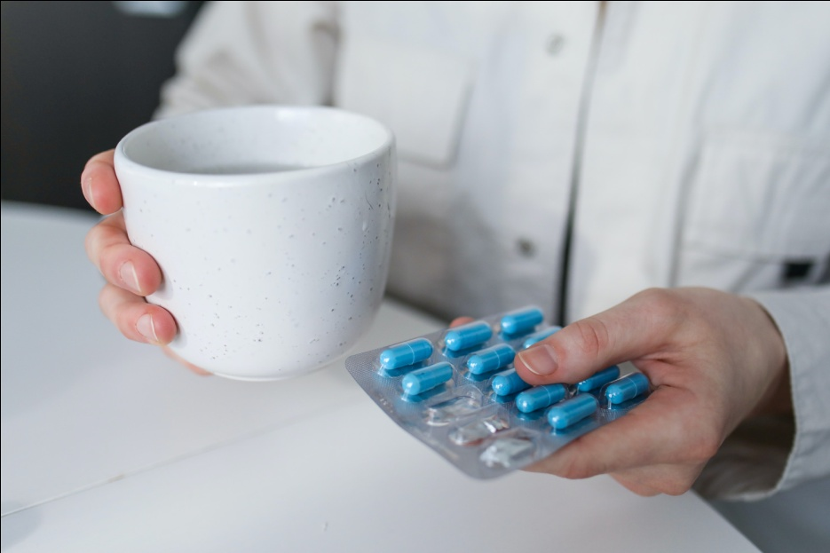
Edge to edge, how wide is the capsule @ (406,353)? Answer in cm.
I'd say 0.7 centimeters.
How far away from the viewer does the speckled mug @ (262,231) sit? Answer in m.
Around 0.277 meters.
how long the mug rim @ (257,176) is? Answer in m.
Probably 0.085 meters.
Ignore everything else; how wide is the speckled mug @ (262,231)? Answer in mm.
It's about 91 millimeters across.
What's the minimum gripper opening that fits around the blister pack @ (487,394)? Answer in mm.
Probably around 53 millimeters.
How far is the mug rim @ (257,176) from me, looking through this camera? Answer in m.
0.272 meters.
